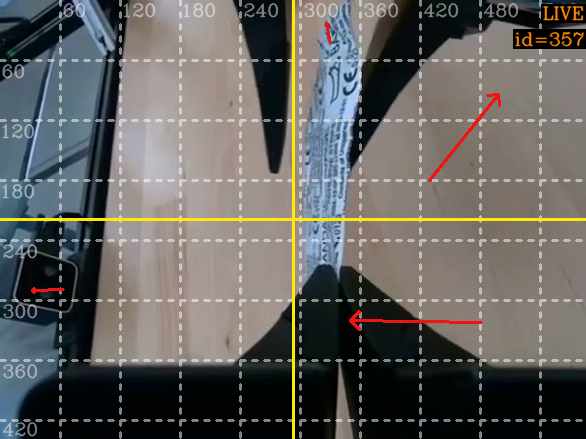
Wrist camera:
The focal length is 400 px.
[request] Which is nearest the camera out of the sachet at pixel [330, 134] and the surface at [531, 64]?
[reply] the sachet at pixel [330, 134]
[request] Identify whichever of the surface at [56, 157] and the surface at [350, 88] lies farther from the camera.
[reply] the surface at [56, 157]
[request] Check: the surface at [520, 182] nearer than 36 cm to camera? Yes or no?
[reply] yes
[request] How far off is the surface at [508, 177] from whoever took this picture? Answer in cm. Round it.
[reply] about 21 cm
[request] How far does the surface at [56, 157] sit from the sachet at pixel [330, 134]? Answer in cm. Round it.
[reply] about 260 cm
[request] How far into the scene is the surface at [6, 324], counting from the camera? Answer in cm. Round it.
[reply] about 46 cm
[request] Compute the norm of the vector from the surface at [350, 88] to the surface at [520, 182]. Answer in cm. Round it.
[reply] about 14 cm
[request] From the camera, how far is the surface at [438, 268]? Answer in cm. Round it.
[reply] about 21 cm
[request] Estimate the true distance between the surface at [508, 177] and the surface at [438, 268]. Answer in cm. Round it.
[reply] about 6 cm
